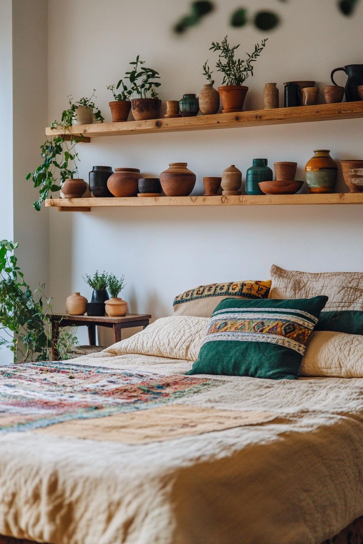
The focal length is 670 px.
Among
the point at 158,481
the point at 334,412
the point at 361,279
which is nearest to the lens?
the point at 158,481

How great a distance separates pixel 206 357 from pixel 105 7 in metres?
2.44

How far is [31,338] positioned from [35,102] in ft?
4.99

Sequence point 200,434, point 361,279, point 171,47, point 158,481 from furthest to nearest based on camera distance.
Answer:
point 171,47 > point 361,279 > point 200,434 > point 158,481

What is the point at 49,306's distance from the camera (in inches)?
171

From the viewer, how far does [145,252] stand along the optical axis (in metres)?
3.98

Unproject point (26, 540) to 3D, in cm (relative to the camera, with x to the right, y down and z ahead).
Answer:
(-37, 63, 157)

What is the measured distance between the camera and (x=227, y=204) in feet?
11.3

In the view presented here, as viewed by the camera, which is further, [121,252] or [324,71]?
[121,252]

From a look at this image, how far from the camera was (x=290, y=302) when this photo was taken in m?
2.83

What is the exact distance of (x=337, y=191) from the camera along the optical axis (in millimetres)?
3334

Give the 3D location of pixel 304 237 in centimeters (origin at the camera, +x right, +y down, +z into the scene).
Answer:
(63, -18, 344)

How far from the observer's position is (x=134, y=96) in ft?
13.0

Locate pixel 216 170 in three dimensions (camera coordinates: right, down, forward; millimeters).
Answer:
(192, -564, 3695)

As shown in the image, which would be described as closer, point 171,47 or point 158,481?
point 158,481

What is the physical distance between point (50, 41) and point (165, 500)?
368 cm

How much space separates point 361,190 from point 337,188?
0.24m

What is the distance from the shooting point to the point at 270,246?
3533mm

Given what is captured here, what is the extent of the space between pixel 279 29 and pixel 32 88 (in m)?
1.68

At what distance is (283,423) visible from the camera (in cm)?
187

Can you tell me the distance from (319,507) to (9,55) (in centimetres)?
348

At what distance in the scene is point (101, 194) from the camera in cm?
396
